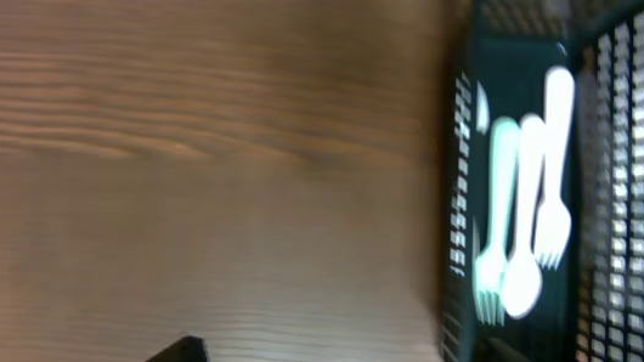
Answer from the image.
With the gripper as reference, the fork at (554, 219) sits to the right.
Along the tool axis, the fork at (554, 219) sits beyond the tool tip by 20.1 cm.
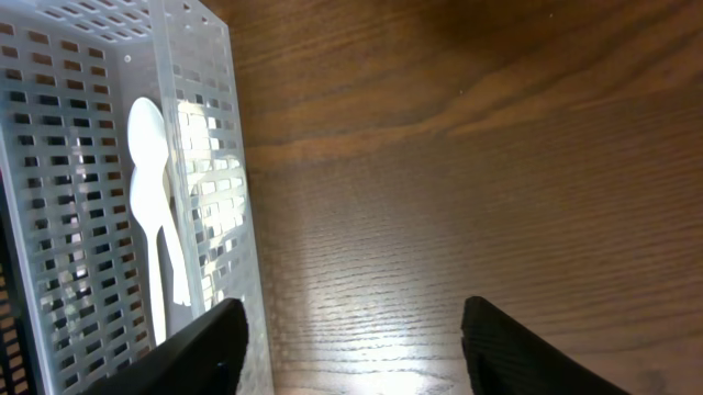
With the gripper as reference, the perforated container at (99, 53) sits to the left.
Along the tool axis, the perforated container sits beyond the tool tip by 23.2 cm.
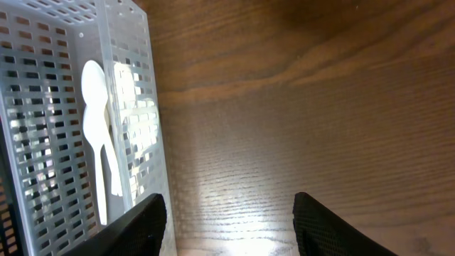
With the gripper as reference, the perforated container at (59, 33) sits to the left.
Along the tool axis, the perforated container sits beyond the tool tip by 23.0 cm.
